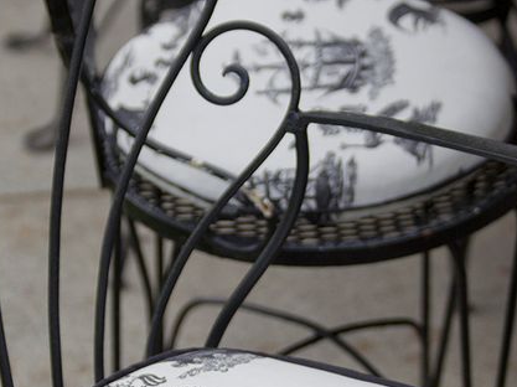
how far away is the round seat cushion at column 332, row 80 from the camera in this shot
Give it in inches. 92.5
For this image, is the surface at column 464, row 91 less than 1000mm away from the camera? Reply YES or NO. NO
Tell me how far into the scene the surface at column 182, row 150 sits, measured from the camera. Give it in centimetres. 229.9
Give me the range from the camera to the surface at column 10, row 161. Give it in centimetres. 344.4
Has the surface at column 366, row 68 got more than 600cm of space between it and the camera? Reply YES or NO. NO
